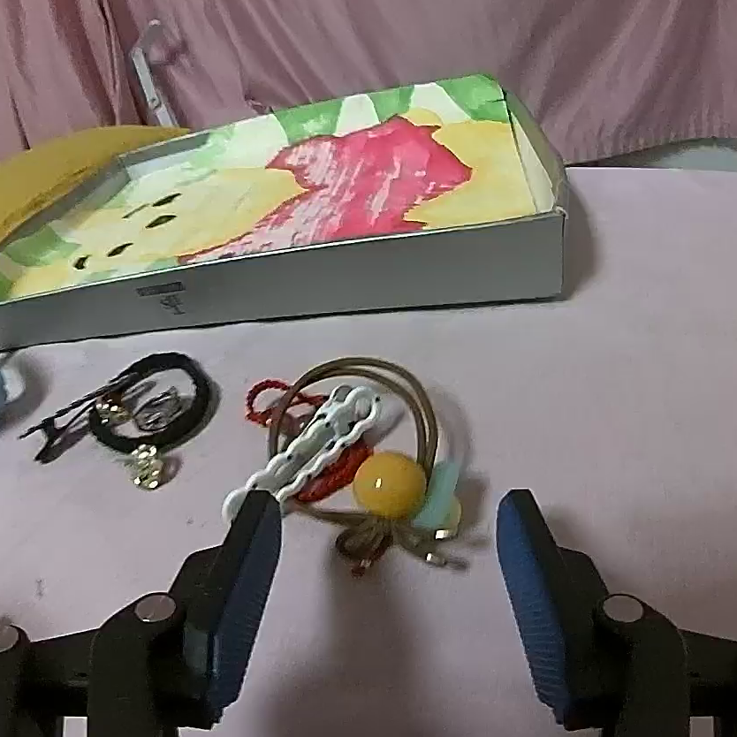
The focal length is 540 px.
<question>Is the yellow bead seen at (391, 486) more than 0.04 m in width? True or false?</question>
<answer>False.</answer>
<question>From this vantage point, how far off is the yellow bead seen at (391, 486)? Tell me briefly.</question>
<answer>Estimated at 0.130 m.</answer>
